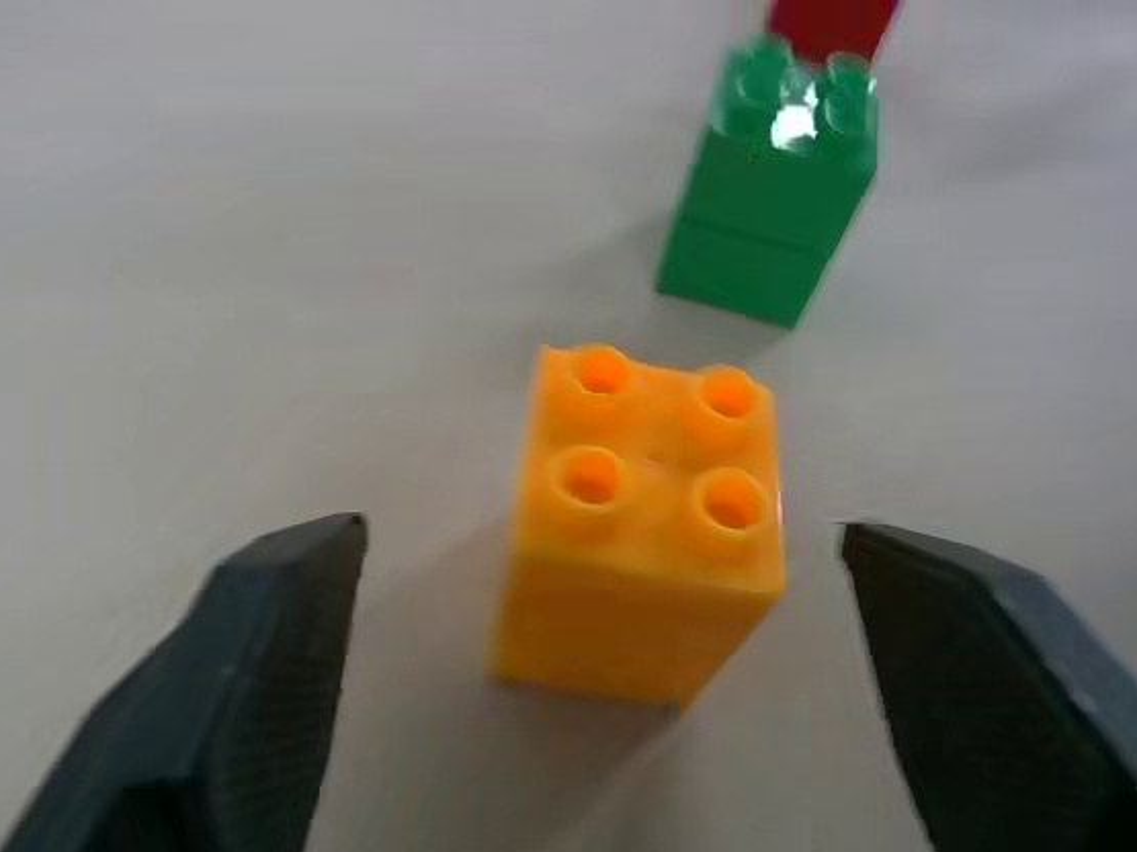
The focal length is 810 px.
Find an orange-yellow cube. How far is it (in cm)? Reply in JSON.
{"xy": [646, 564], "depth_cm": 9.2}
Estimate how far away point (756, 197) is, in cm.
15.4
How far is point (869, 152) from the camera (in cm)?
14.8
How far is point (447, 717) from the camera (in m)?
0.12
